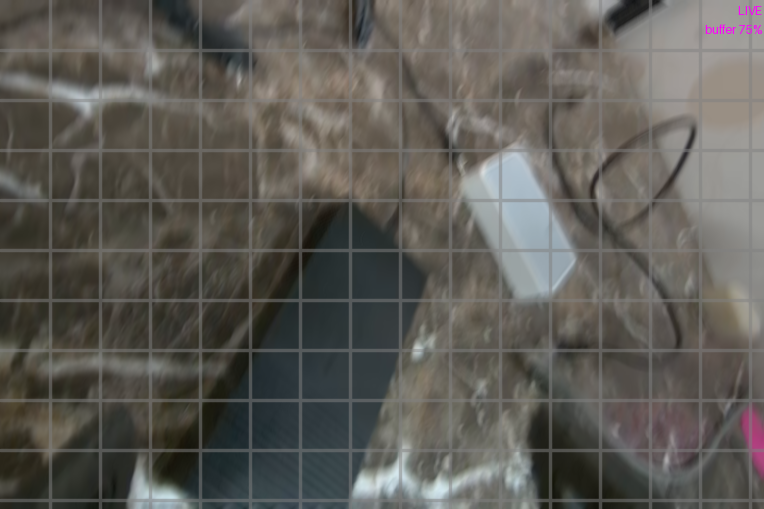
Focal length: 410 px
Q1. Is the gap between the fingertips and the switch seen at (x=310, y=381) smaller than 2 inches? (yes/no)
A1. no

